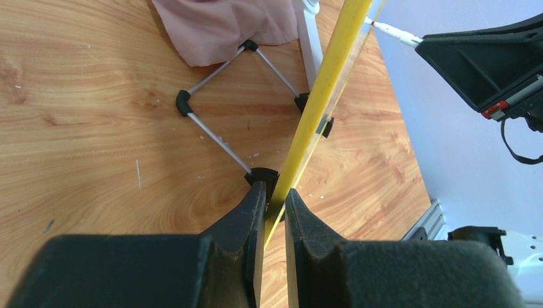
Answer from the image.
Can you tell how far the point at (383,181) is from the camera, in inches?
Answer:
It's about 21.7 in away.
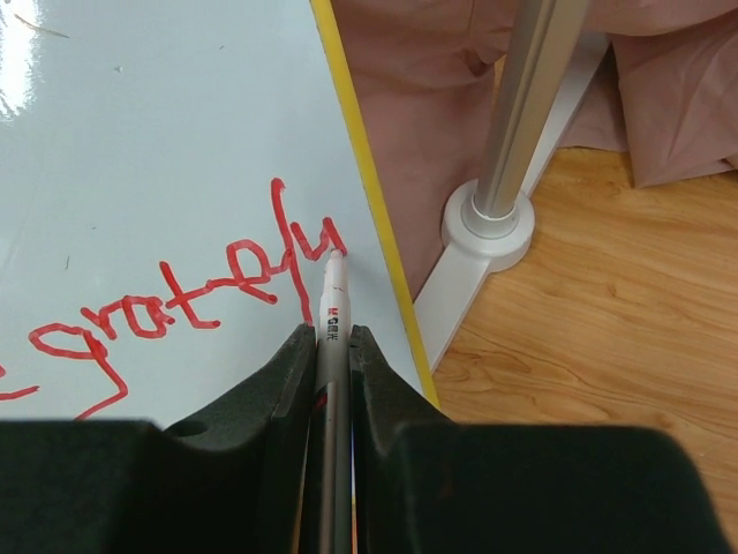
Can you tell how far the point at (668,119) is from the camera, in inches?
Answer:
It's about 12.0 in away.
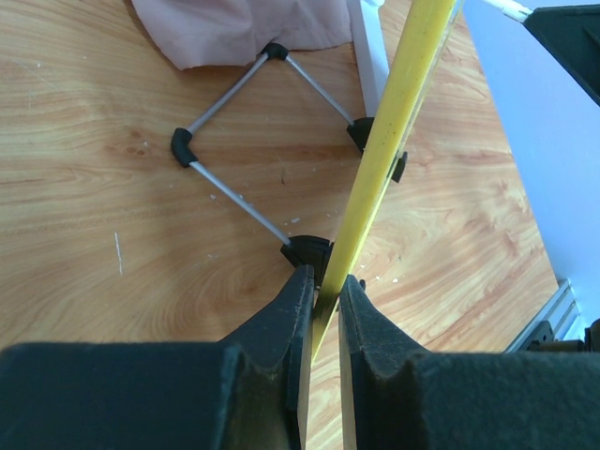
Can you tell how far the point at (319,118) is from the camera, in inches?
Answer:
It's about 14.4 in away.
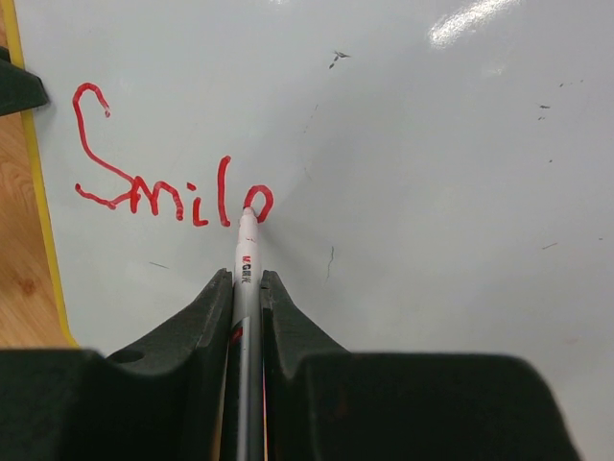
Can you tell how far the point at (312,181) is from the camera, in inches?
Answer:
It's about 6.8 in away.
